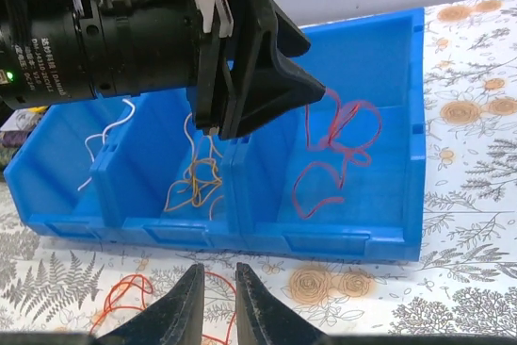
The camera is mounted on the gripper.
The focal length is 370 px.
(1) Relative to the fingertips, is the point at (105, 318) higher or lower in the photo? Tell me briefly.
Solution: The point at (105, 318) is lower in the photo.
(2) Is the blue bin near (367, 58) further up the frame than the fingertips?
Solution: yes
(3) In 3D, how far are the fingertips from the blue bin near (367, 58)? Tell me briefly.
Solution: approx 363 millimeters
